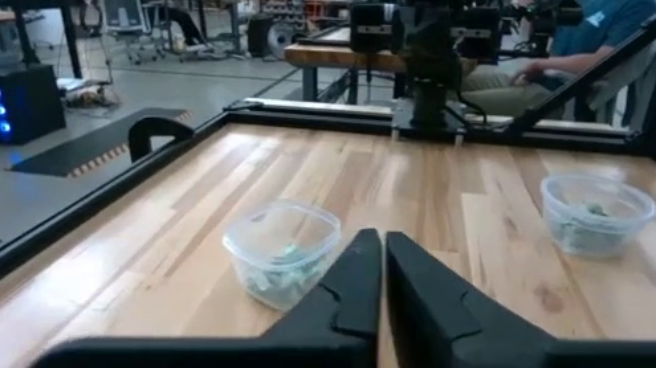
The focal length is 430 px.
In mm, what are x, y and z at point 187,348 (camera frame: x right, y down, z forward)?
(-11, 14, 36)

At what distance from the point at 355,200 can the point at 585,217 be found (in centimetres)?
25.1

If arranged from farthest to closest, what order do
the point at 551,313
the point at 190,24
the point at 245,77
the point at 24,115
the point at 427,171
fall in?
the point at 190,24 > the point at 245,77 > the point at 24,115 > the point at 427,171 > the point at 551,313

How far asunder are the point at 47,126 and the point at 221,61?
2.316 metres

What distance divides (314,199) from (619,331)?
33.9 cm

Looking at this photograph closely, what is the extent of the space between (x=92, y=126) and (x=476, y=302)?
4034 mm

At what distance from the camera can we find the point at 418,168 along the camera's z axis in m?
0.625

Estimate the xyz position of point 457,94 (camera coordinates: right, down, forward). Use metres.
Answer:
(0.228, -0.157, 0.741)

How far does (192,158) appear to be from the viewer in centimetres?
65.9

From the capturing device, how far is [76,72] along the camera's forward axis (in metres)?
4.111

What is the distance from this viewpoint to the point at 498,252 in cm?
43.1

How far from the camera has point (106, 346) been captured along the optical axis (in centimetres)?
3.6

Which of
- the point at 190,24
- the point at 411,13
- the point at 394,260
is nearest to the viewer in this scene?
the point at 394,260

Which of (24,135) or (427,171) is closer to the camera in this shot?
(427,171)

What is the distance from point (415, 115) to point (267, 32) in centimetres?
445.2

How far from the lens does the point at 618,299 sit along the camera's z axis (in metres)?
0.362

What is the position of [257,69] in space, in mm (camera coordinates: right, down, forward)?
(-799, -1312, 4941)

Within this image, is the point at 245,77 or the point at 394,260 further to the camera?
the point at 245,77

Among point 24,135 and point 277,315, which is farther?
point 24,135

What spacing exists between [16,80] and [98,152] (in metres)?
0.815

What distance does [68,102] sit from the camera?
3880 mm

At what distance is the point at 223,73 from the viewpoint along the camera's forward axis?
15.727 ft

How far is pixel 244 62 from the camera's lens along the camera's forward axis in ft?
17.108
